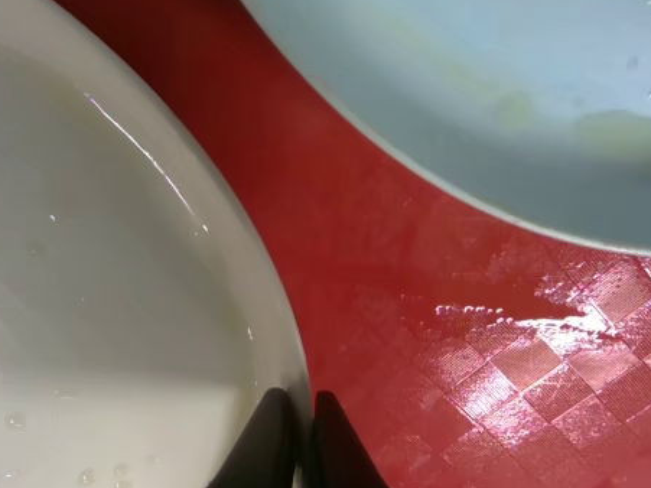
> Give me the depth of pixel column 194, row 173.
Roughly 9.0 cm.
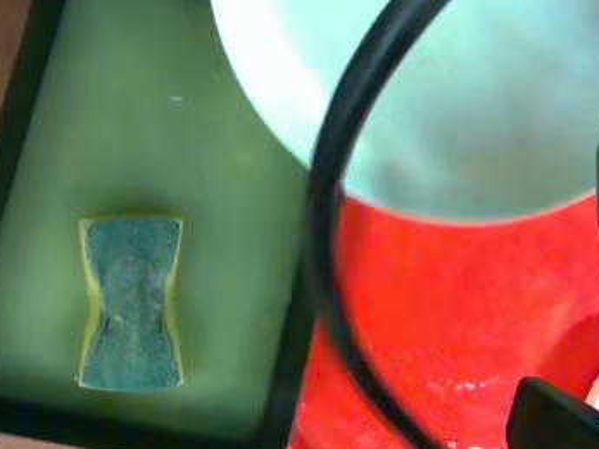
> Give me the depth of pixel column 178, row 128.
Roughly 32.6 cm.
